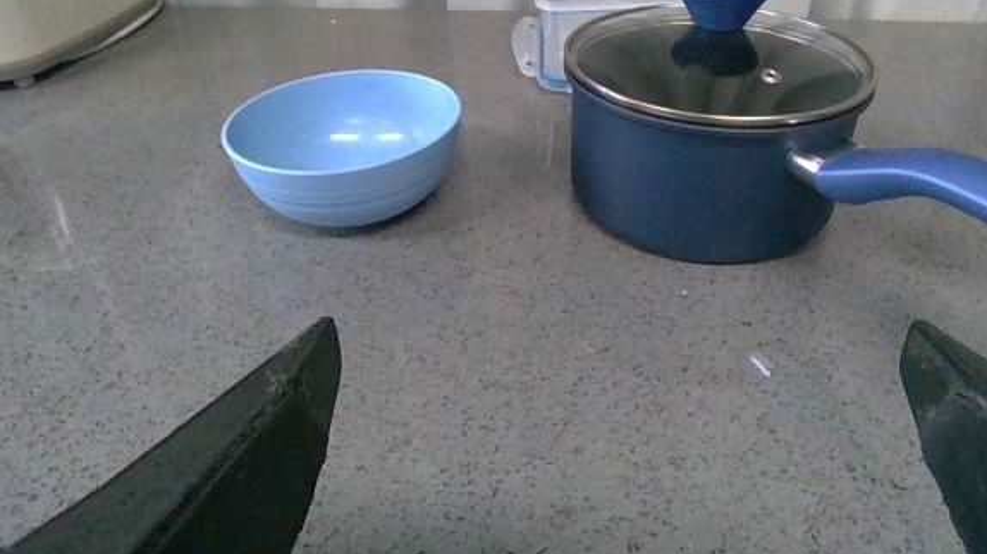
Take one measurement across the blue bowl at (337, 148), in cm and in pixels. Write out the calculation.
True size ≈ 12.4 cm
Edges: (224, 147), (454, 147)
Apparent size = 454 - 224 = 230 px
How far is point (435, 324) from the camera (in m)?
0.33
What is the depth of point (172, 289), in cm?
35.2
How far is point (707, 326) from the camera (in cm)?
32.9
